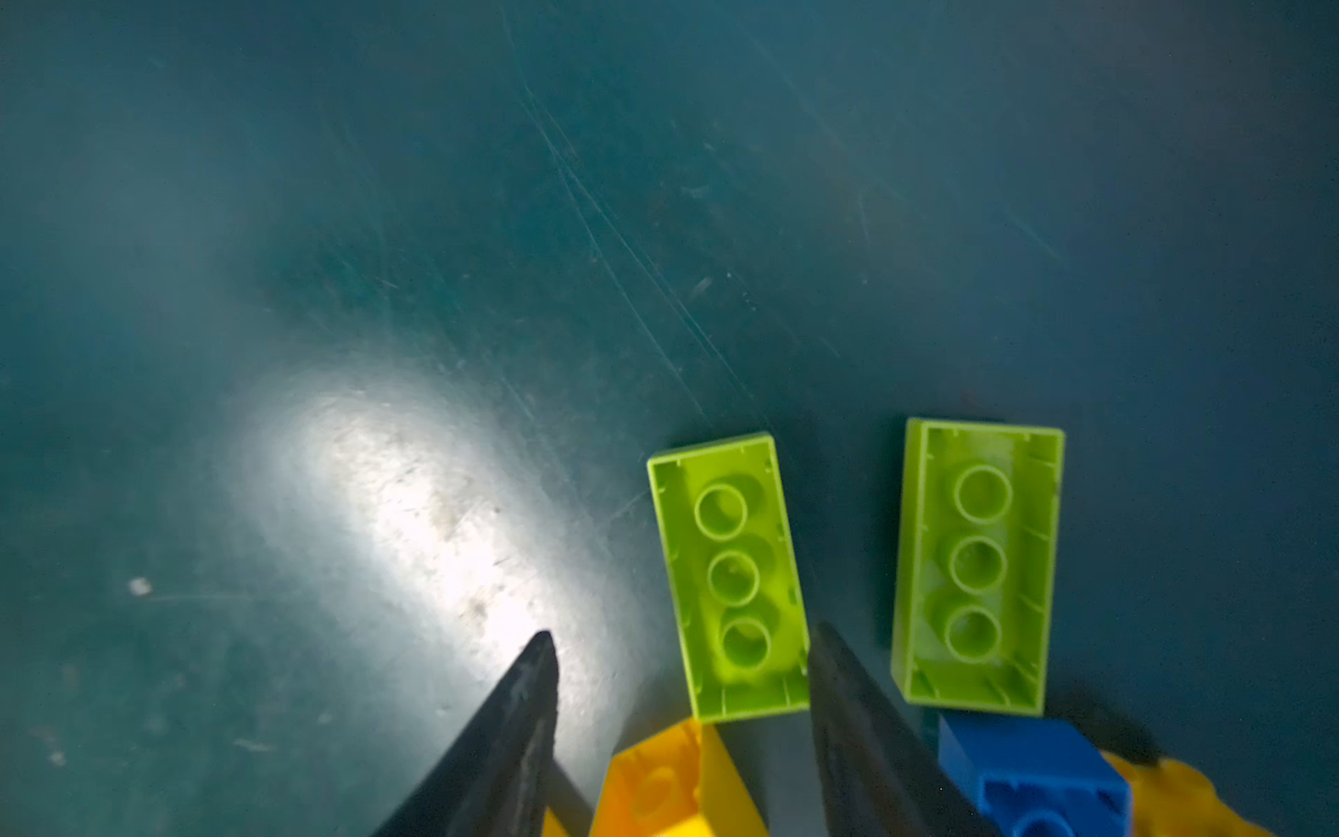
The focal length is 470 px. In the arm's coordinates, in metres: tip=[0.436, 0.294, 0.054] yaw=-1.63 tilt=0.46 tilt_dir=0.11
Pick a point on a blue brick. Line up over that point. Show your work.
Blue brick: at (1036, 783)
Where the gripper would land: (675, 605)
Error right in the picture: about 0.082 m
Error up in the picture: about -0.032 m
Picture right, in the arm's axes = (cos(yaw), sin(yaw)) = (cos(-1.63), sin(-1.63)) = (-0.059, -0.998)
Picture up, in the arm's axes = (-sin(yaw), cos(yaw)) = (0.998, -0.059)
Move = error right * picture right + error up * picture up = 0.082 * (-0.059, -0.998) + (-0.032) * (0.998, -0.059) = (-0.037, -0.080) m
Target = tip + move = (0.436, 0.294) + (-0.037, -0.080) = (0.399, 0.214) m
Distance to move = sqrt((-0.037)^2 + (-0.080)^2) = 0.088 m
Lined up already (within 0.02 m)? 0.088 >= 0.02, so no
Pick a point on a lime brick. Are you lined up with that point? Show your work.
Lime brick: at (727, 579)
Where the gripper would land: (675, 605)
Error right in the picture: about 0.013 m
Error up in the picture: about 0.006 m
Picture right, in the arm's axes = (cos(yaw), sin(yaw)) = (cos(-1.63), sin(-1.63)) = (-0.059, -0.998)
Picture up, in the arm's axes = (-sin(yaw), cos(yaw)) = (0.998, -0.059)
Move = error right * picture right + error up * picture up = 0.013 * (-0.059, -0.998) + 0.006 * (0.998, -0.059) = (0.005, -0.013) m
Target = tip + move = (0.436, 0.294) + (0.005, -0.013) = (0.441, 0.281) m
Distance to move = sqrt(0.005^2 + (-0.013)^2) = 0.014 m
Lined up (within 0.02 m)? 0.014 < 0.02, so yes
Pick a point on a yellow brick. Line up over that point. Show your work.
Yellow brick: at (667, 790)
Where the gripper would land: (675, 605)
Error right in the picture: about -0.003 m
Error up in the picture: about -0.041 m
Picture right, in the arm's axes = (cos(yaw), sin(yaw)) = (cos(-1.63), sin(-1.63)) = (-0.059, -0.998)
Picture up, in the arm's axes = (-sin(yaw), cos(yaw)) = (0.998, -0.059)
Move = error right * picture right + error up * picture up = -0.003 * (-0.059, -0.998) + (-0.041) * (0.998, -0.059) = (-0.041, 0.005) m
Target = tip + move = (0.436, 0.294) + (-0.041, 0.005) = (0.395, 0.299) m
Distance to move = sqrt((-0.041)^2 + 0.005^2) = 0.041 m
Lined up already (within 0.02 m)? 0.041 >= 0.02, so no
